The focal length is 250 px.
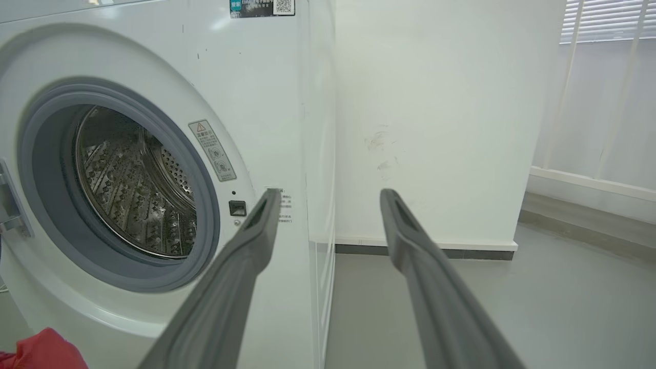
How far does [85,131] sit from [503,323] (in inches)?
43.38

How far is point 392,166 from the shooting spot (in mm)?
914

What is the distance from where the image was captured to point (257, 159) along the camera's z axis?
0.299 meters

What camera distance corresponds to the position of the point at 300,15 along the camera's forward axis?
9.75 inches

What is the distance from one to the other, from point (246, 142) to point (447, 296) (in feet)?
0.886

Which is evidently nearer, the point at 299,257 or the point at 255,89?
the point at 255,89

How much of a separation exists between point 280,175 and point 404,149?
67.8cm

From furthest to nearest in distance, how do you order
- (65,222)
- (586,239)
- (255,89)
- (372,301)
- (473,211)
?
(586,239) > (473,211) > (372,301) > (65,222) > (255,89)

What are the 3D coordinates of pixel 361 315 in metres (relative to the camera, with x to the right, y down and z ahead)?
(0.104, 0.405, 0.763)

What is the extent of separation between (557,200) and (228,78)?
1.768 m

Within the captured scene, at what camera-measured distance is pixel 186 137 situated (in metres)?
0.323

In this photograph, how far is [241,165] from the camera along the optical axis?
325 mm

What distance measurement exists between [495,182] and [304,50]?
0.884m

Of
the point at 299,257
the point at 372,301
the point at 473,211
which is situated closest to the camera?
the point at 299,257

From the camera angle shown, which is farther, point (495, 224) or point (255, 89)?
point (495, 224)

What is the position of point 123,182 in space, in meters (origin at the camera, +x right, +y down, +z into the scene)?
(-0.552, 0.000, 0.674)

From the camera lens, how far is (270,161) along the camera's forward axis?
29.8 cm

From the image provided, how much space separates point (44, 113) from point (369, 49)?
0.776m

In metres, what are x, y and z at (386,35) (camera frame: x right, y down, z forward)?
(0.185, -0.457, 0.777)

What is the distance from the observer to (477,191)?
0.898 meters

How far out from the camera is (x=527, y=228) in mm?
1195

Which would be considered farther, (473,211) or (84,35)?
(473,211)

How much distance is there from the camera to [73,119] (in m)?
0.399
